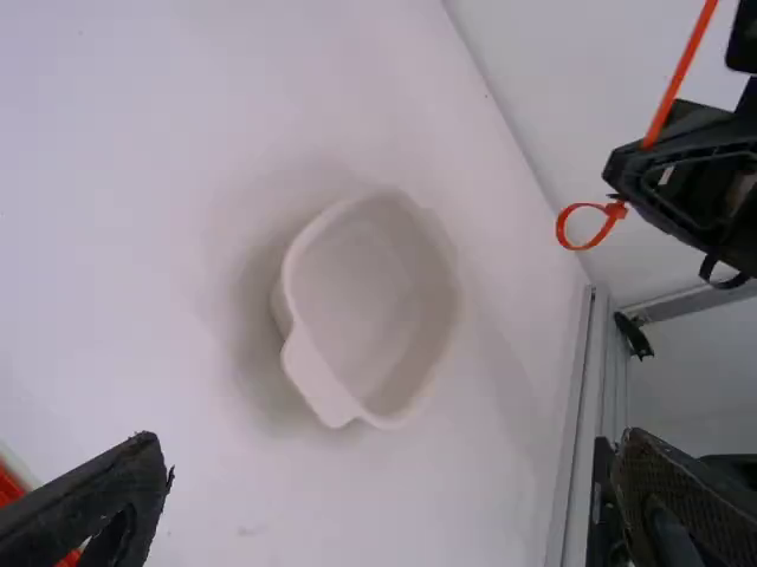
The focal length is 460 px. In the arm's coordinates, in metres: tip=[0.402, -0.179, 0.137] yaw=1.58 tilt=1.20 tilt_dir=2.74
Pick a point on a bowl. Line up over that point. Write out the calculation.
Bowl: pixel (366, 307)
Where the gripper would land: (107, 518)
Offset right in the image ≈ 0.145 m
Offset up in the image ≈ 0.164 m
Image right, in the arm's axes = (cos(yaw), sin(yaw)) = (cos(1.58), sin(1.58)) = (-0.009, 1.000)
Image up, in the arm's axes = (-sin(yaw), cos(yaw)) = (-1.000, -0.009)
Move = offset right × image right + offset up × image up = 0.145 × (-0.009, 1.000) + 0.164 × (-1.000, -0.009) = (-0.165, 0.144) m
New position = tip + move = (0.402, -0.179) + (-0.165, 0.144) = (0.237, -0.035) m
Length of the move = √((-0.165)² + 0.144²) = 0.219 m
Lined up before moving (within 0.02 m)? 0.219 ≥ 0.02, so no
